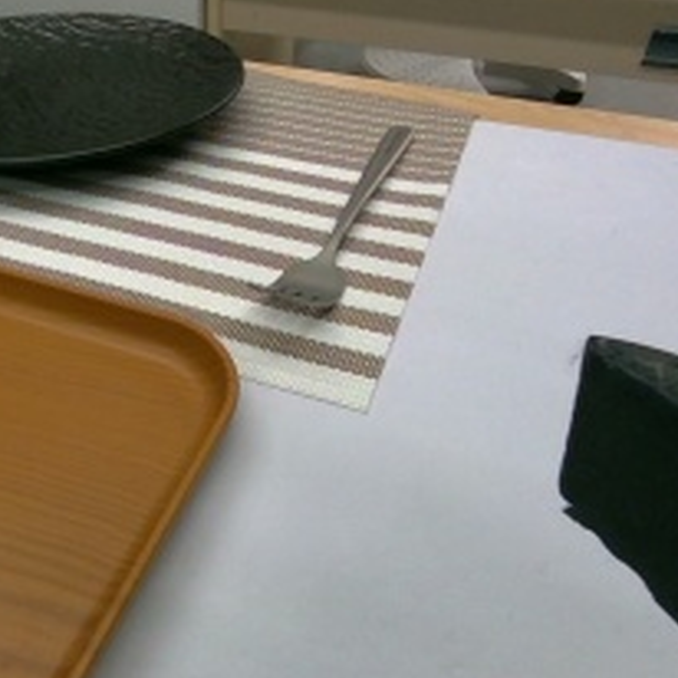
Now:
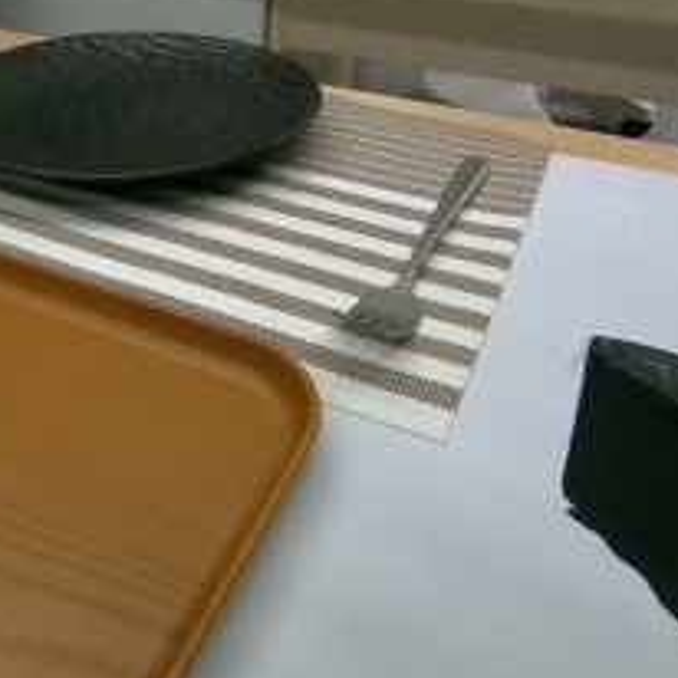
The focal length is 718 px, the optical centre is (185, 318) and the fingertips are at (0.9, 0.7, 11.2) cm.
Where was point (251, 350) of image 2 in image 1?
[172, 330]
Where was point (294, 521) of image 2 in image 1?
[213, 499]
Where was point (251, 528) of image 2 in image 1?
[167, 509]
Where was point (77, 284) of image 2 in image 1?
out of view
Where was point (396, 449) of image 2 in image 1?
[316, 419]
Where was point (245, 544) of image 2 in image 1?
[159, 527]
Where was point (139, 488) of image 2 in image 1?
[54, 476]
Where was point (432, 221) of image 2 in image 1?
[355, 191]
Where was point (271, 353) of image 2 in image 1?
[192, 332]
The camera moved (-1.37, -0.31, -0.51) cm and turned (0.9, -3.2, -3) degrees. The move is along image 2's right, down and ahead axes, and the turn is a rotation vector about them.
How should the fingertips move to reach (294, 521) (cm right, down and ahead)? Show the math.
Same point in image 1: (213, 499)
Lens distortion: small
With the camera's turn undone = (213, 499) rotated by (-0.9, 3.2, 3) degrees = (244, 514)
Shift in x = 244 - 294 = -50 px
Pixels from centre = 244 - 185 = 59 px
Depth = (focal length * move right - pixels from centre * move ahead) / shift = (718 * (-1.37) - 59 * (-0.51)) / (-50) = (-983.66 - (-30.09)) / (-50) = -953.57 / (-50) = 19.1 cm
Right of the camera = (x - centre x) * depth / focal length = (294 - 185) * 19.1 / 718 = 2.9 cm
Down from the camera = (y - centre y) * depth / focal length = (521 - 318) * 19.1 / 718 = 5.4 cm
From the fingertips = (right, down, depth) - fingertips = (2.9, 5.4, 19.1) - (0.9, 0.7, 11.2) = (2.0, 4.7, 7.9) cm
Between the fingers? no
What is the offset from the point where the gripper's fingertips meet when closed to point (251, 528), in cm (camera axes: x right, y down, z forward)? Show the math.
Same point in image 1: (167, 509)
Lens distortion: small
With the camera's turn undone = (167, 509) rotated by (-0.9, 3.2, 3) degrees = (197, 521)
Shift in x = 197 - 251 = -54 px
Pixels from centre = 197 - 185 = 12 px
Depth = (focal length * move right - pixels from centre * move ahead) / shift = (718 * (-1.37) - 12 * (-0.51)) / (-54) = (-983.66 - (-6.12)) / (-54) = -977.54 / (-54) = 18.1 cm
Right of the camera = (x - centre x) * depth / focal length = (251 - 185) * 18.1 / 718 = 1.7 cm
Down from the camera = (y - centre y) * depth / focal length = (528 - 318) * 18.1 / 718 = 5.3 cm
From the fingertips = (right, down, depth) - fingertips = (1.7, 5.3, 18.1) - (0.9, 0.7, 11.2) = (0.8, 4.6, 6.9) cm
Between the fingers? no
